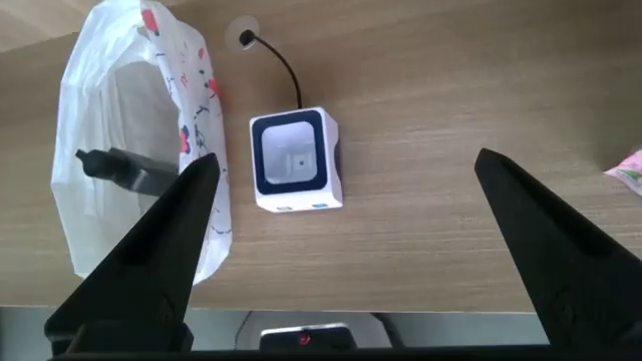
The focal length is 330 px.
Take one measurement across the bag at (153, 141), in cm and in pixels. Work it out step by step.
Physical size ≈ 21.3 cm
Opposite edges: (55, 149), (222, 136)
Apparent size = √((222 - 55)² + (149 - 136)²) = 168 px
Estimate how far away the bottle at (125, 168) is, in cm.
39.8
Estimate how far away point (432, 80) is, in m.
0.406
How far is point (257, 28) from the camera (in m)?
0.494
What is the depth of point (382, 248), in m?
0.383
